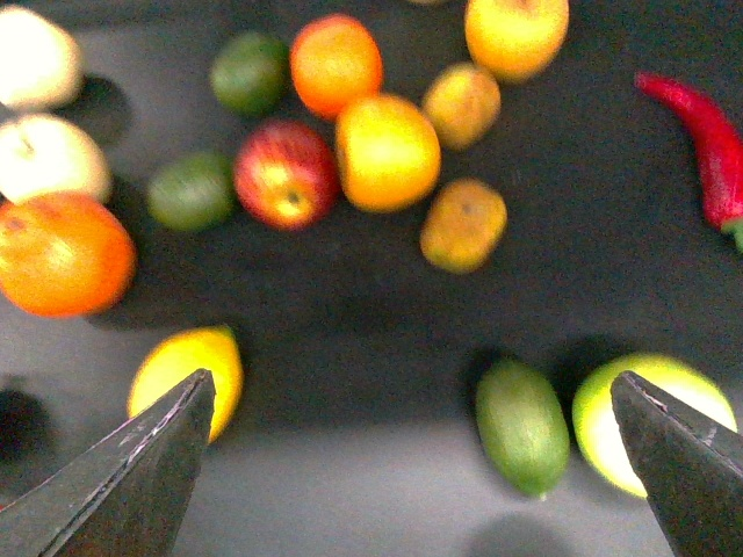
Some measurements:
Input: How wide is the green avocado, for grasping purposes, in meters? Round it.
Output: approximately 0.05 metres
Input: How long is the green avocado from one end to the other, in meters? Round it.
Output: approximately 0.08 metres
Input: What gripper opening do I need for the apple, in meters? Round it.
Output: approximately 0.07 metres
Input: For the green avocado and the apple, whose distance to the camera is larger?
Output: the apple
Input: How far is the red chili from me, looking through this camera, in meters? Round it.
Output: approximately 0.34 metres
